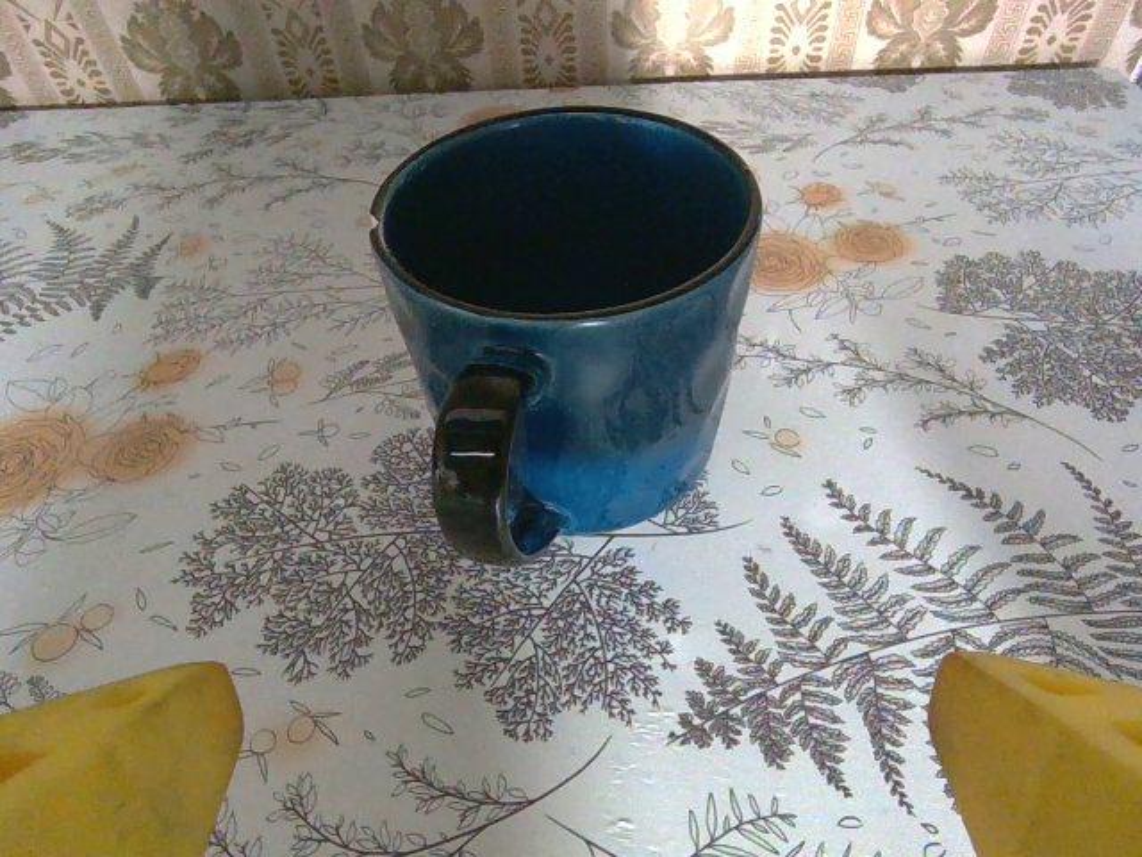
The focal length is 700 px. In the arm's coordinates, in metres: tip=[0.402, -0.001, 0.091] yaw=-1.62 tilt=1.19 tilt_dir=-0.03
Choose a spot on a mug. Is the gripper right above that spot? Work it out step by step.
Mug: pixel (616, 402)
Where the gripper would land: (601, 837)
Offset right in the picture ≈ 0.008 m
Offset up in the picture ≈ 0.069 m
Picture right, in the arm's axes = (cos(yaw), sin(yaw)) = (cos(-1.62), sin(-1.62)) = (-0.049, -0.999)
Picture up, in the arm's axes = (-sin(yaw), cos(yaw)) = (0.999, -0.049)
Move = offset right * picture right + offset up * picture up = 0.008 * (-0.049, -0.999) + 0.069 * (0.999, -0.049) = (0.069, -0.011) m
Goal = tip + move = (0.402, -0.001) + (0.069, -0.011) = (0.471, -0.012) m
Distance to move = sqrt(0.069^2 + (-0.011)^2) = 0.070 m
Lined up (within 0.02 m)? 0.070 >= 0.02, so no
